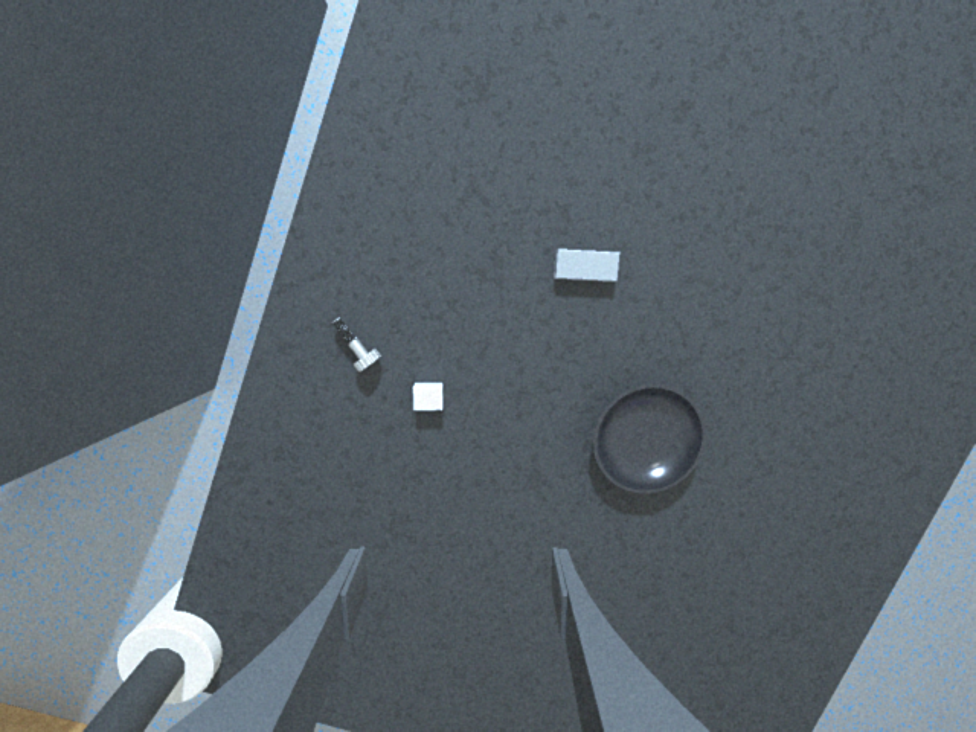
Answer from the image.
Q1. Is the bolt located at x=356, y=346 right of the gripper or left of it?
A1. left

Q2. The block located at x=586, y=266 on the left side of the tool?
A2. no

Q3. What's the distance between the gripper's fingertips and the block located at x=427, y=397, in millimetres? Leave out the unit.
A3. 276

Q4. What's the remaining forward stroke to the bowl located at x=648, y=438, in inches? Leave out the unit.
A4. 12

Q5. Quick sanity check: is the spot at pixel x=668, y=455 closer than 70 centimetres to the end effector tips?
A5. yes

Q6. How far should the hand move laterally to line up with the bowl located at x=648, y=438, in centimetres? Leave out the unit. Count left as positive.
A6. -16

